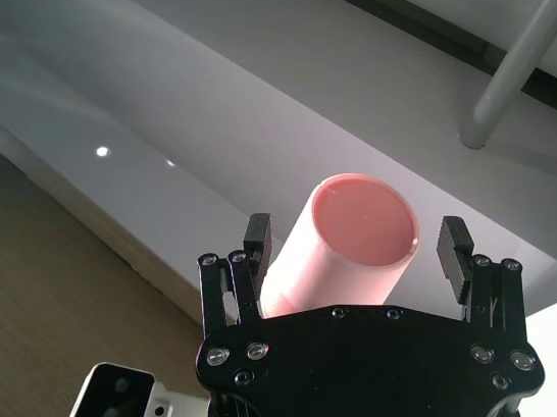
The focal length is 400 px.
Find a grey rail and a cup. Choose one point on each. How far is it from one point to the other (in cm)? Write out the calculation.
Grey rail: at (541, 29), depth ≈ 54.9 cm
Cup: at (348, 255), depth ≈ 17.3 cm
Gap across the image ≈ 37.0 cm
Depth gap = 54.9 − 17.3 = 37.6 cm
Distance = √(gap across the image² + depth gap²) = √(37.0² + 37.6²) = 52.8 cm
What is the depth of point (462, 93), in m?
0.83
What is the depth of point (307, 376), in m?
0.10
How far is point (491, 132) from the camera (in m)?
0.69
